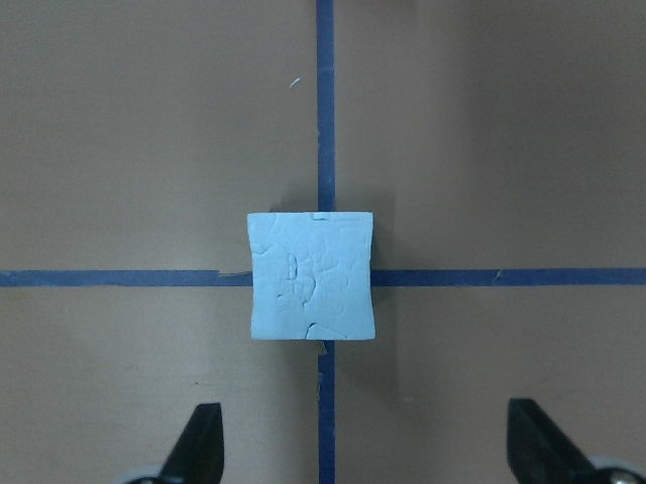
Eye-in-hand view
How far would I have to move to get from pixel (406,107) to pixel (499,25) in a straight line (meters)?
Answer: approx. 0.069m
What's the distance from my viewpoint to pixel (30,151) (meters)?
Answer: approx. 0.277m
Need depth of pixel (553,67) from the camera. Answer in meters.
Answer: approx. 0.266m
How far away from the viewer does pixel (279,460) sit (meters)?
Answer: approx. 0.288m
What's the spatial distance between pixel (4,362) and pixel (140,191) (meters)?
Answer: approx. 0.138m
i need the depth for pixel (140,191)
Answer in meters.
Answer: approx. 0.278m
